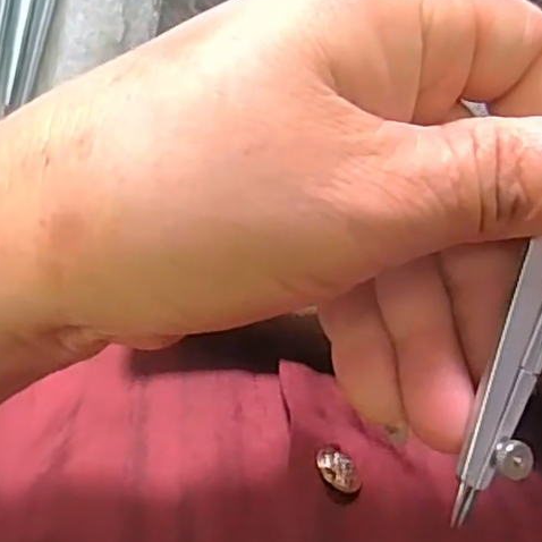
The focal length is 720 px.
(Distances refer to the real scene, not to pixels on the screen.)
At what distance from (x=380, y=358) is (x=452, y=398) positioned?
16 millimetres

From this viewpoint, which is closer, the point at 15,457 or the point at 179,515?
the point at 179,515

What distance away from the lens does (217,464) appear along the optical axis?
211 mm

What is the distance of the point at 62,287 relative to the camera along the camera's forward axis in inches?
4.33

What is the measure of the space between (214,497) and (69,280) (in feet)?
0.365

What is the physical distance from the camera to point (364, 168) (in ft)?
0.368

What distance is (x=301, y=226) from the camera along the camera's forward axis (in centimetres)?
11.0

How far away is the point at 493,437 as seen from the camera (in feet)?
0.434

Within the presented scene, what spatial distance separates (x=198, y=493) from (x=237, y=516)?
14 millimetres

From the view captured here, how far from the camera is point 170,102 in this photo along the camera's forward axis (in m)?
0.108

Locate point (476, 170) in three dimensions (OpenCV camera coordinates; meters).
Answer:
(0.035, -0.017, 0.121)

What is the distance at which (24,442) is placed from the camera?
0.256 m

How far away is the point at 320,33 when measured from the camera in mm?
111

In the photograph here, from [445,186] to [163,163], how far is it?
4.6cm

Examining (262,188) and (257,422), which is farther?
(257,422)

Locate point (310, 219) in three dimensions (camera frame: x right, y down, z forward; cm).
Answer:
(0.6, -0.8, 10.9)

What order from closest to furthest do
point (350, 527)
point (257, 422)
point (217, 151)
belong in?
point (217, 151) → point (350, 527) → point (257, 422)

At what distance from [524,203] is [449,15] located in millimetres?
35

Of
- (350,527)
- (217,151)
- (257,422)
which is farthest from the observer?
(257,422)

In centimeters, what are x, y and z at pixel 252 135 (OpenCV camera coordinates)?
(-0.3, -2.0, 10.6)

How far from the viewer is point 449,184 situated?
0.388 ft

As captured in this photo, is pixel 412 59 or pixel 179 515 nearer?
pixel 412 59

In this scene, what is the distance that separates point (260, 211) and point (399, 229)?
0.077 ft
